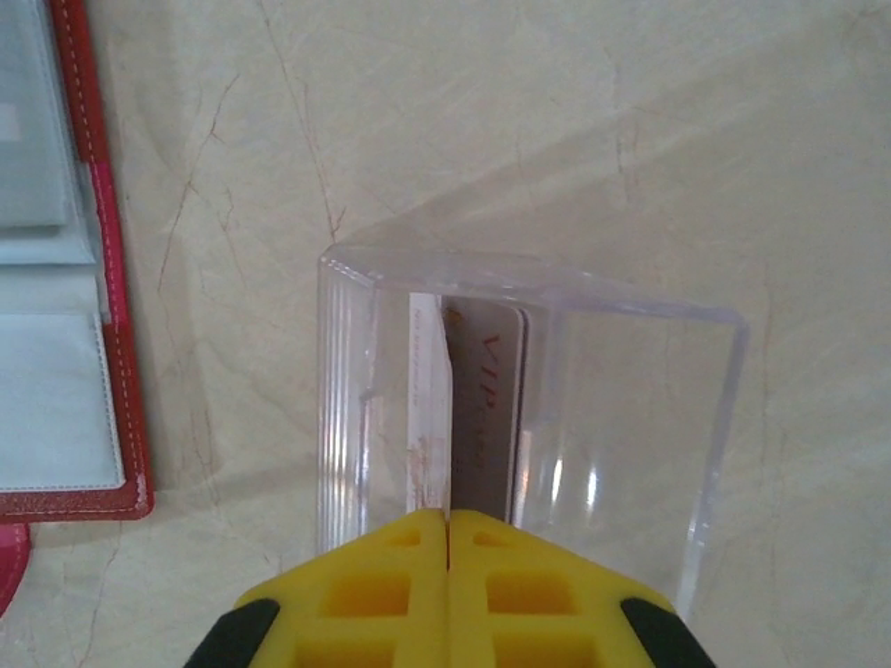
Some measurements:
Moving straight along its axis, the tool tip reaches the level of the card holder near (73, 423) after 55 mm.
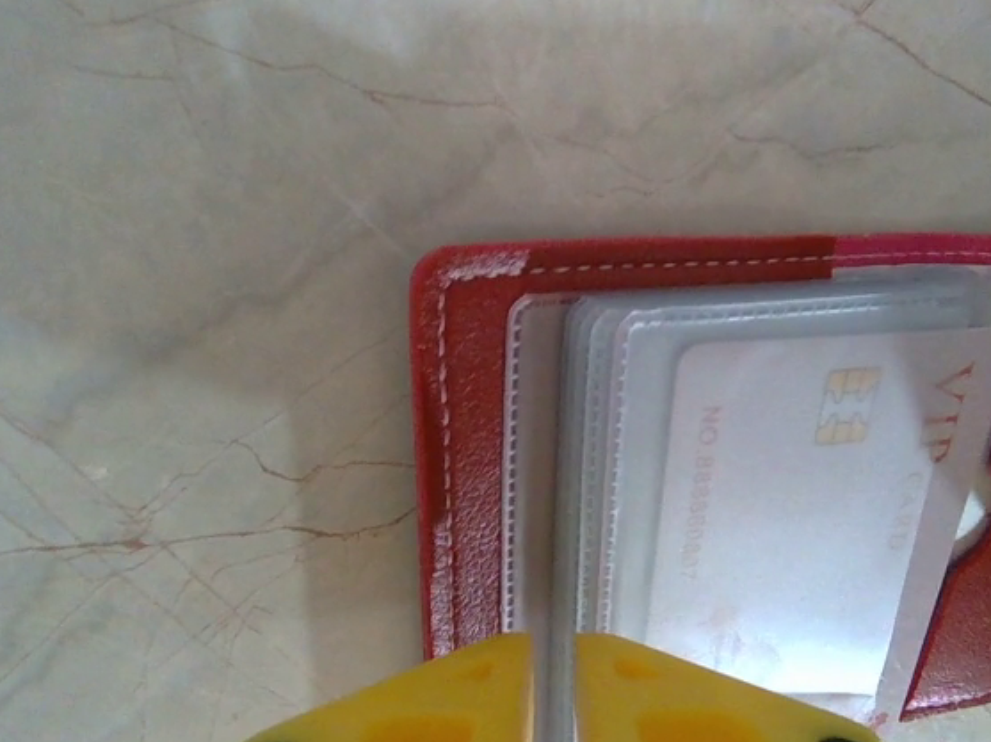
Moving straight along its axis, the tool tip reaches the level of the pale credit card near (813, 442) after 21 mm.
